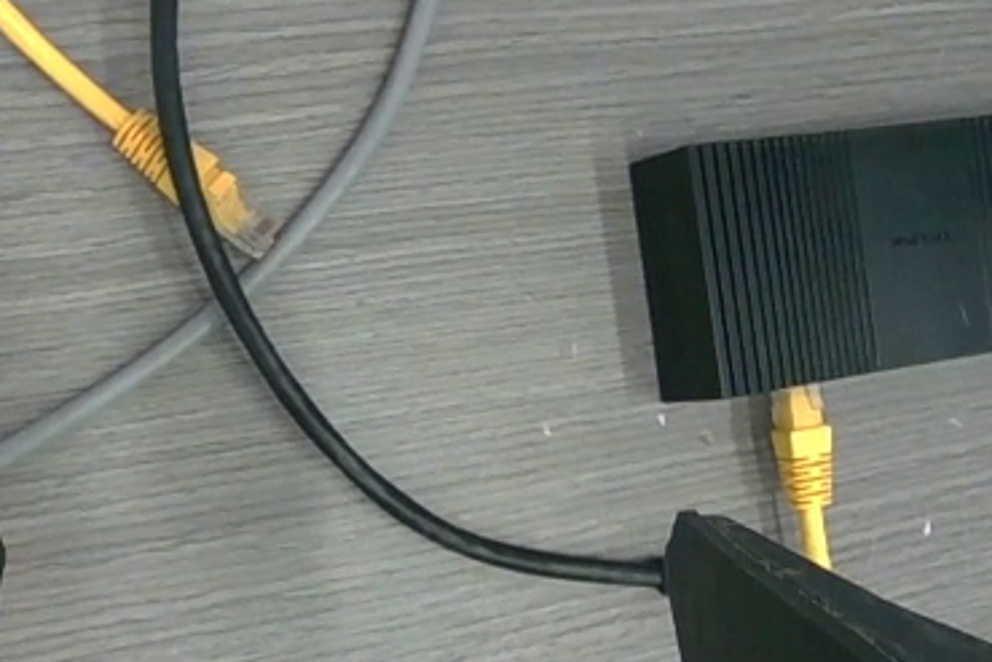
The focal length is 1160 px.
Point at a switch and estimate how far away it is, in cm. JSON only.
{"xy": [883, 250], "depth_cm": 30.6}
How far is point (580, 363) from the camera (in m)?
0.311
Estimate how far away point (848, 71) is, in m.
0.336
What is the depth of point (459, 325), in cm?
30.1
